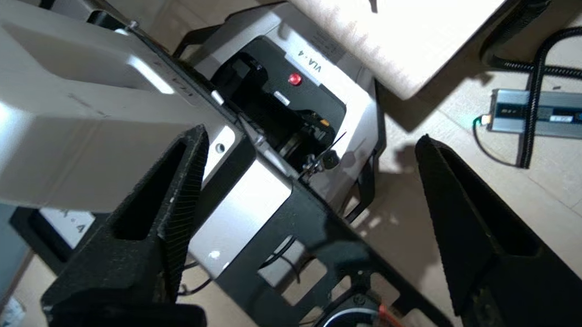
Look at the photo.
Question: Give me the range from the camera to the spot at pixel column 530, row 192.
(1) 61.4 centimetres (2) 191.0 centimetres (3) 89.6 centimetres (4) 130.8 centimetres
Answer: 3

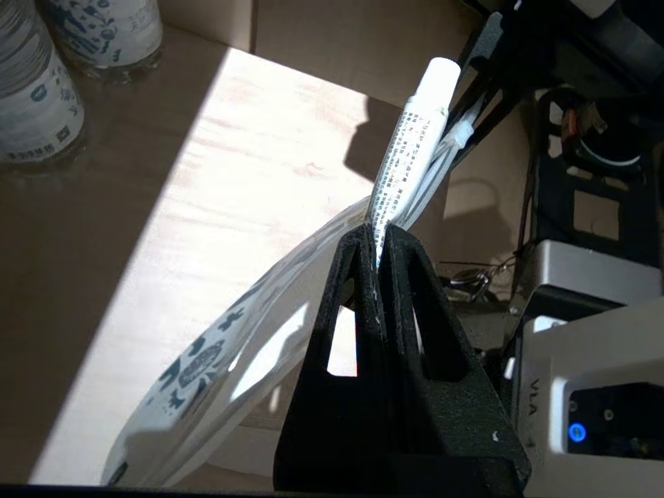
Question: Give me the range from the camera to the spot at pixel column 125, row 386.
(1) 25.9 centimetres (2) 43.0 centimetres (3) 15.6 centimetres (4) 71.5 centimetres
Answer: 1

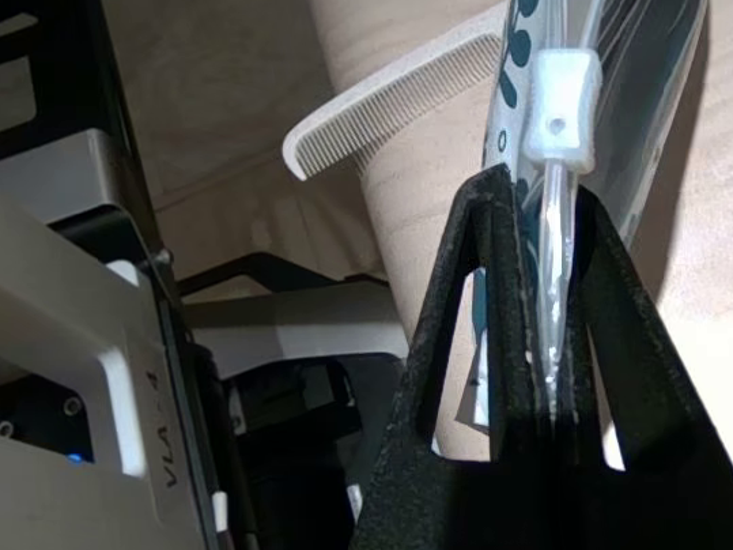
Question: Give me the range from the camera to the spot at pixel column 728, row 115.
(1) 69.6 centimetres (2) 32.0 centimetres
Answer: 2

